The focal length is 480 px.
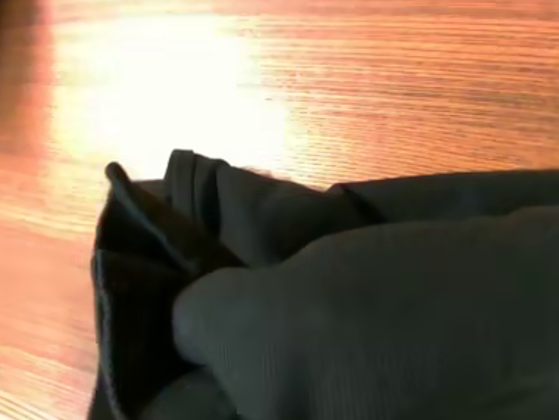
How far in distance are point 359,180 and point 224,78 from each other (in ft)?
0.334

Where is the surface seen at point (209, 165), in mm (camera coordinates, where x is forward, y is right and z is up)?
(274, -39, 25)

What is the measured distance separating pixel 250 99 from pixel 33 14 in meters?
0.187

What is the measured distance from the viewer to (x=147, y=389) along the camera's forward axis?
0.177 m

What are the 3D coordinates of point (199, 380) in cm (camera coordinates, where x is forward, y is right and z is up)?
(17.5, -2.9, -6.3)

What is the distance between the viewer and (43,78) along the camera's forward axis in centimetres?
33.9

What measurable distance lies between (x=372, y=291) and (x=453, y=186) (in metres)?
0.085

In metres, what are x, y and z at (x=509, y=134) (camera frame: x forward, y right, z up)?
(0.220, 0.108, 0.035)

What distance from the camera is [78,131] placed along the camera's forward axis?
1.063 feet

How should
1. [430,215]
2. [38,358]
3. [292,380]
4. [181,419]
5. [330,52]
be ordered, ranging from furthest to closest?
1. [38,358]
2. [330,52]
3. [430,215]
4. [181,419]
5. [292,380]

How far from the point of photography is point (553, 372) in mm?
161

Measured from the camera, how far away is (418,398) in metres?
0.151

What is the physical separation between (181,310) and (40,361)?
0.213m

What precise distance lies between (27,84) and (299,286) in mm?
281

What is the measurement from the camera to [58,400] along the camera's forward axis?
0.318 metres

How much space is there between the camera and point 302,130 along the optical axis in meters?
0.261

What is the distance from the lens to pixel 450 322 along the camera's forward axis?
0.535 feet

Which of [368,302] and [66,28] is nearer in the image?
[368,302]

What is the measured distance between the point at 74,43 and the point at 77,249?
138 millimetres

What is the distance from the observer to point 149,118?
302 millimetres

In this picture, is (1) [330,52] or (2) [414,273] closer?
(2) [414,273]

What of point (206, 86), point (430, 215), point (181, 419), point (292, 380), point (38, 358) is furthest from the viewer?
point (38, 358)

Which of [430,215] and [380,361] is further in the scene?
[430,215]
